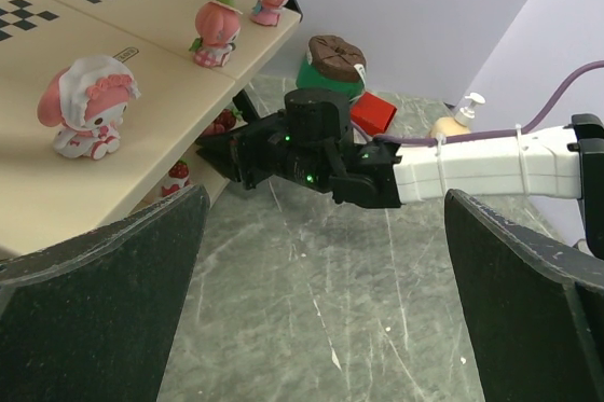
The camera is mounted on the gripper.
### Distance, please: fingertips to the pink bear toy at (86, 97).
Around 16.1 cm, I'd say.

